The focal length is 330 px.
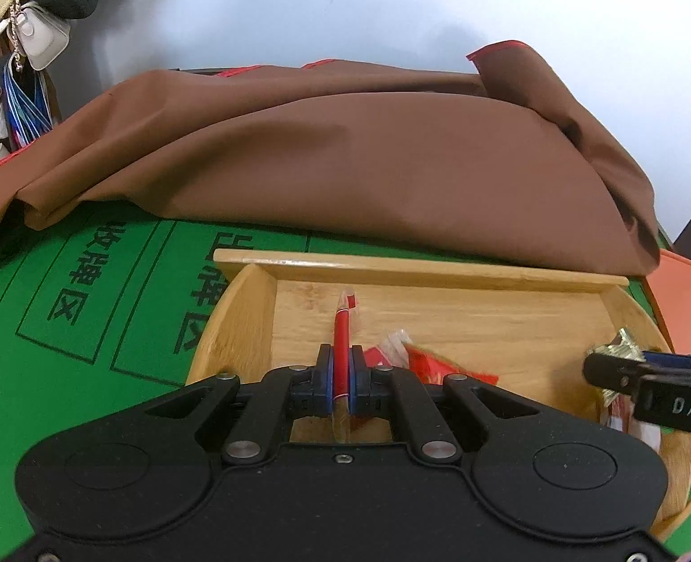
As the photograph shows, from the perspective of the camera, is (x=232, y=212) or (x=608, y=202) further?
(x=608, y=202)

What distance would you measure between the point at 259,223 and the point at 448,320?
0.157 meters

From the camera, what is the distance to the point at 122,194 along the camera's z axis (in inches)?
8.35

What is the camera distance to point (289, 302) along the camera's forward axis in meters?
0.210

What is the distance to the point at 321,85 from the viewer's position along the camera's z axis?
254 mm

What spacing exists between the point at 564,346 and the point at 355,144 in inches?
8.73

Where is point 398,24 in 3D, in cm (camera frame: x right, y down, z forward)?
(11.0, -52.3, 52.9)

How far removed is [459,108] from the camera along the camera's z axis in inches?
11.07

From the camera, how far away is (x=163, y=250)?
0.236 meters

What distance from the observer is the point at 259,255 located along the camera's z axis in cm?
20.9

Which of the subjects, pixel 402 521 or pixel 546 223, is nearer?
pixel 402 521

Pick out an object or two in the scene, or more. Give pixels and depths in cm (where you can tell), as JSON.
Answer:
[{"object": "green mat", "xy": [77, 303], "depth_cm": 19.3}, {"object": "wooden tray", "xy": [435, 267], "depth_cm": 22.3}, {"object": "thin red snack packet", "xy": [342, 343]}, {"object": "brown cloth", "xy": [345, 160], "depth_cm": 23.2}]

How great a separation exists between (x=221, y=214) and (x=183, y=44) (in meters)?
0.637

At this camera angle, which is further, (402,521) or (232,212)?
(232,212)

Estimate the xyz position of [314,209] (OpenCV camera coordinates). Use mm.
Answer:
(-22, -52, 237)

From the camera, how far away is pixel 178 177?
0.223 metres

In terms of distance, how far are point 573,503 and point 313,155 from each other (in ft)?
0.786

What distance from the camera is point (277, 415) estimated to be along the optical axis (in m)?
0.075
